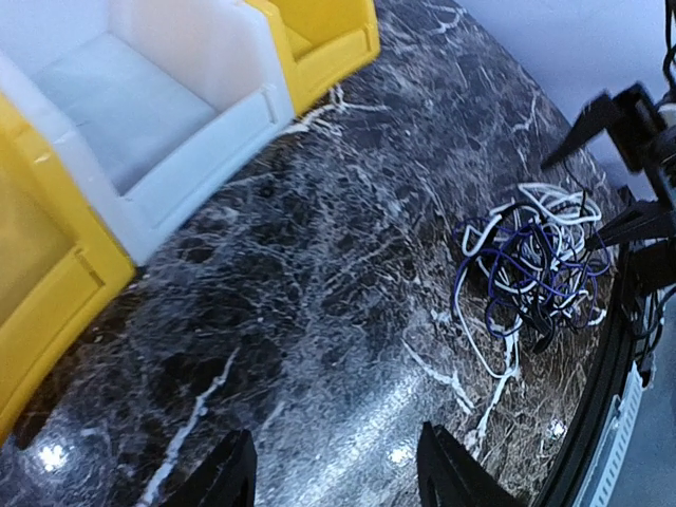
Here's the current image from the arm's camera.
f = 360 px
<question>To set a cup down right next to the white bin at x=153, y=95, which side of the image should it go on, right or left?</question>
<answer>left</answer>
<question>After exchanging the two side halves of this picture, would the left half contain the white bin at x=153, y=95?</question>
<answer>no</answer>
